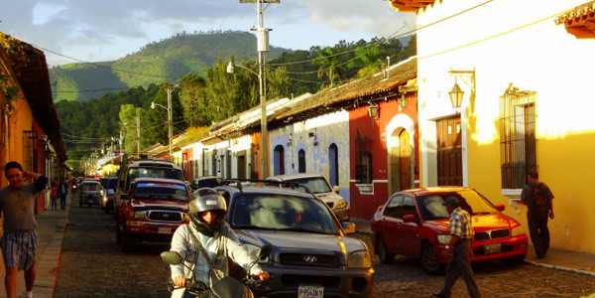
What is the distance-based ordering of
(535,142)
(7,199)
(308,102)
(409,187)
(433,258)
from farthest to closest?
(308,102) → (409,187) → (535,142) → (433,258) → (7,199)

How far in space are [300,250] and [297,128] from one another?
27797 mm

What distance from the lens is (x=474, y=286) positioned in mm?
9852

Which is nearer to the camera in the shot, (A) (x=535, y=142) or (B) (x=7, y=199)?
(B) (x=7, y=199)

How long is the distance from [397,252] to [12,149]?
42.5 ft

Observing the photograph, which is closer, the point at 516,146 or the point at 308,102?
the point at 516,146

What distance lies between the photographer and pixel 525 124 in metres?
17.2

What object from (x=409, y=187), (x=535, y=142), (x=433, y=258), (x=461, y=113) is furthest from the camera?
(x=409, y=187)

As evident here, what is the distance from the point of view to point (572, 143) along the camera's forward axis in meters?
15.5

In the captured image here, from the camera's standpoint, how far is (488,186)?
1875 centimetres

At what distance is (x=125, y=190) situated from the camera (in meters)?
23.8

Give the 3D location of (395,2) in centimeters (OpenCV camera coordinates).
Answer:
(308, -461, 2289)

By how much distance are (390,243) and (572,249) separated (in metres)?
4.04

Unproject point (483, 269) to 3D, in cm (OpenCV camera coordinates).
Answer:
(348, 226, 1361)

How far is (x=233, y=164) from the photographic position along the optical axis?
5138 centimetres

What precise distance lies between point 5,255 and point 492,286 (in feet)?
23.9

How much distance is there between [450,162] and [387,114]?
4487 millimetres

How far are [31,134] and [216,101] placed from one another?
47.9 m

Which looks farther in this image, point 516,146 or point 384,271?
point 516,146

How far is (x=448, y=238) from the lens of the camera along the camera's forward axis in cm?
1284

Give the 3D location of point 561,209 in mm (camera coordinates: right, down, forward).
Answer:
(5789, 1314, 15906)

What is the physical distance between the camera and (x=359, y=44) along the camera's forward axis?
77.3m

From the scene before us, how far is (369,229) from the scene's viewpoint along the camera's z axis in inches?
892
